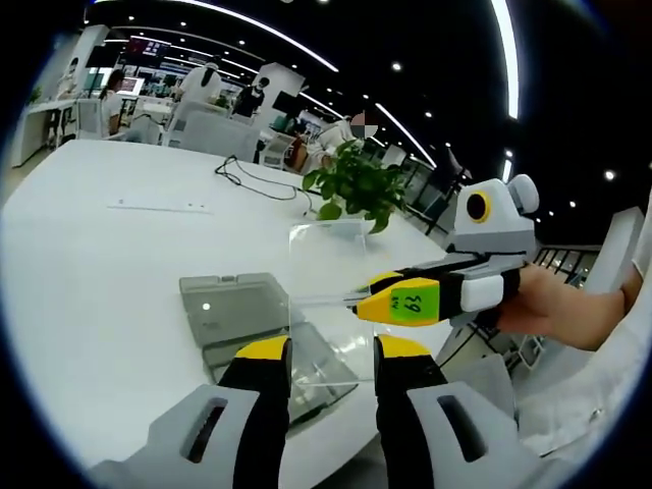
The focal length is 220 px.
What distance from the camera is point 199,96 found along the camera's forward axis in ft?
4.742

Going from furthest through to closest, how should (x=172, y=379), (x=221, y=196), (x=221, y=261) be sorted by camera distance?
1. (x=221, y=196)
2. (x=221, y=261)
3. (x=172, y=379)

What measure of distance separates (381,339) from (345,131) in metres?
1.630

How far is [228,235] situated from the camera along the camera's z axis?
0.440m

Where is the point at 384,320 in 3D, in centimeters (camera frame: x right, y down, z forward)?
(3.0, 4.3, 11.2)

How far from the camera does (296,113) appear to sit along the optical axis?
3329 mm

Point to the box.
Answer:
[307,382]

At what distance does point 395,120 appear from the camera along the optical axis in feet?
14.482

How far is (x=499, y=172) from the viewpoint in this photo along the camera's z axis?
3.554 metres

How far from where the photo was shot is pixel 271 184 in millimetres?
886

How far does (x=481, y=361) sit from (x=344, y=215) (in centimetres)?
56.6

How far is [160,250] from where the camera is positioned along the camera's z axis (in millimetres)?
294

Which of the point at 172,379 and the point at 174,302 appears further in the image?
the point at 174,302

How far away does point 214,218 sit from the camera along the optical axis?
1.525ft

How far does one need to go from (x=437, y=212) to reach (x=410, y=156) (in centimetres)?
367.5

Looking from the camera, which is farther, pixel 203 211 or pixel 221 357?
pixel 203 211

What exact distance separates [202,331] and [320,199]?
89.6cm

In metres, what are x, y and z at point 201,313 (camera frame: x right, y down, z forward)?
(-0.166, 0.089, 0.228)

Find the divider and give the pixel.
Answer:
(326, 256)
